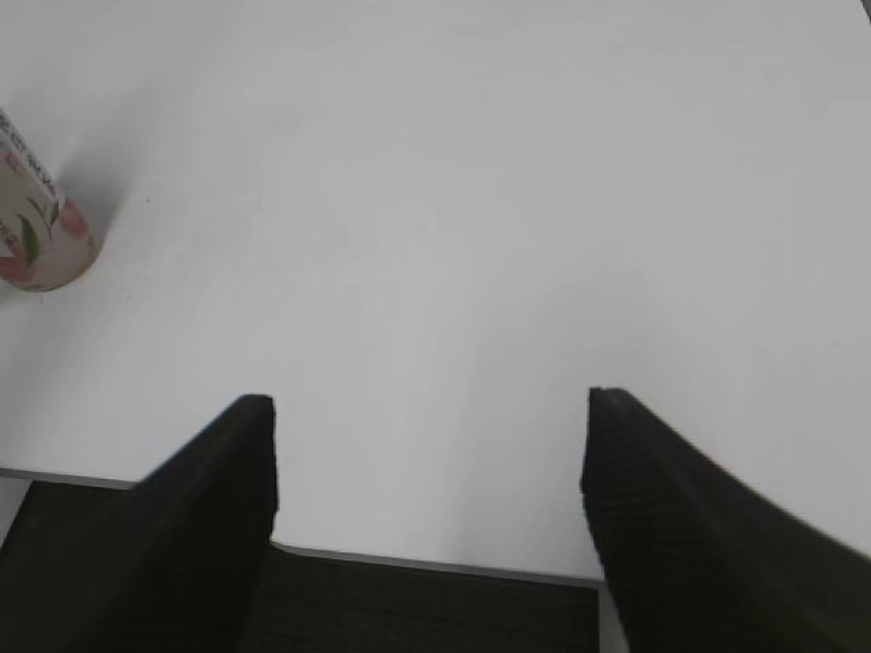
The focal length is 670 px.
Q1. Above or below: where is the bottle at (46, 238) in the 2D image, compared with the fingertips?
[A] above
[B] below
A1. A

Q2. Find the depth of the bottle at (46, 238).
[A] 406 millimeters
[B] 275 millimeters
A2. A

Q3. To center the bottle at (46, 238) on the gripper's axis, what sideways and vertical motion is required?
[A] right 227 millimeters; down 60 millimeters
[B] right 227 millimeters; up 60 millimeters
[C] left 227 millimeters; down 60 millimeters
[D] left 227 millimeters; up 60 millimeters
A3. C

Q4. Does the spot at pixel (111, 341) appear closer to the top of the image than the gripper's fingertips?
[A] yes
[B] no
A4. A

